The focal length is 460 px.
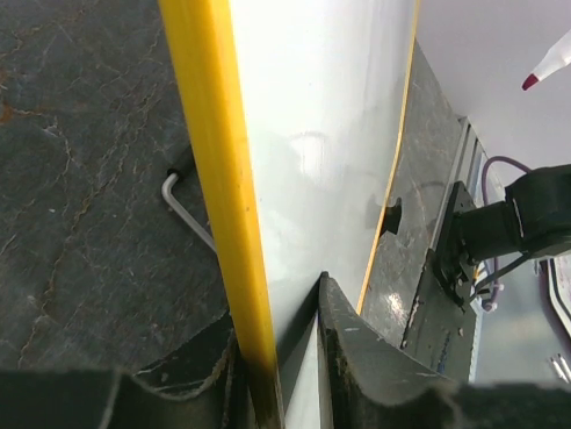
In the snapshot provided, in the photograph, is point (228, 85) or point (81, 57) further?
point (81, 57)

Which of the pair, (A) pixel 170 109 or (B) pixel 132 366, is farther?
(A) pixel 170 109

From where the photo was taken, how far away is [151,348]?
21.6 cm

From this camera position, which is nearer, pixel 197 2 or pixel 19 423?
pixel 19 423

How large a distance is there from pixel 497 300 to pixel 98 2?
0.570 m

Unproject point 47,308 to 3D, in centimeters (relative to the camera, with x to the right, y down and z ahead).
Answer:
(-9.8, 3.9, 18.7)

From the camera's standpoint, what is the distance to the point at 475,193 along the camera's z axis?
689 millimetres

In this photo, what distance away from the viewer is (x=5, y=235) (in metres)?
0.184

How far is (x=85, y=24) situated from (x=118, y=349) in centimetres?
17.0

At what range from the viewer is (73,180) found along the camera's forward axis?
214 millimetres

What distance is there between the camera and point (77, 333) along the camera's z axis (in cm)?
19.3

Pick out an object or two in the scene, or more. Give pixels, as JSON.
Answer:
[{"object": "thin grey wire", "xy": [183, 212]}]

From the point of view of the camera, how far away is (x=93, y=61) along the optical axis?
243 mm

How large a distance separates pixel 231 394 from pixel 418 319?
15.02 inches

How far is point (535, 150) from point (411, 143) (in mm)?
349

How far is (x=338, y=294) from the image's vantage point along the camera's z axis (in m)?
0.127

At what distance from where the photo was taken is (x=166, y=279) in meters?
0.234

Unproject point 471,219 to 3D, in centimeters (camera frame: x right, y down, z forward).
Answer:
(22.2, 0.6, 53.7)
